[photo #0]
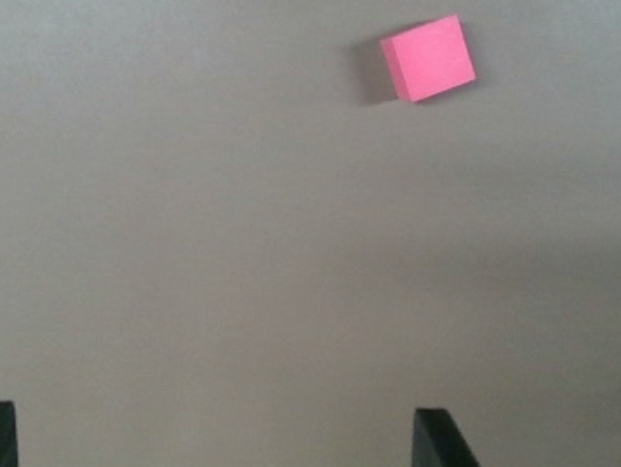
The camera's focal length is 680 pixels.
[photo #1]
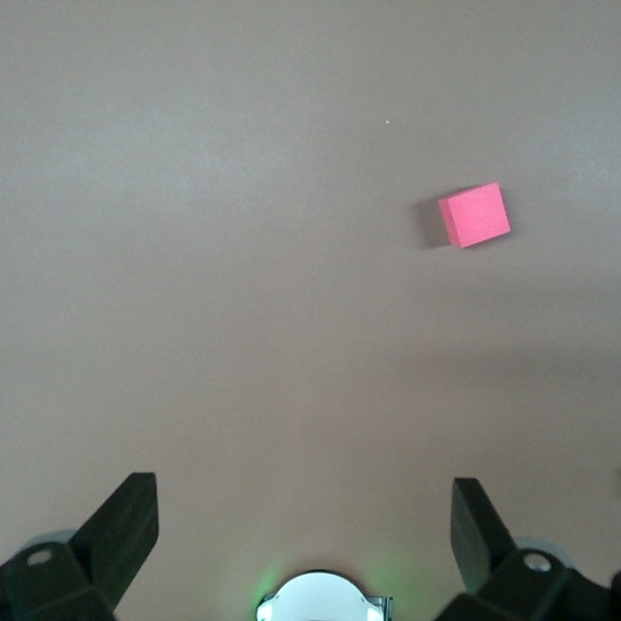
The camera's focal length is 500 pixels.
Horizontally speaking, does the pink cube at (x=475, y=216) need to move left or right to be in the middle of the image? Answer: Left
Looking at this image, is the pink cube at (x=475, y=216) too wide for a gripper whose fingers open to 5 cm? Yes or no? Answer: Yes
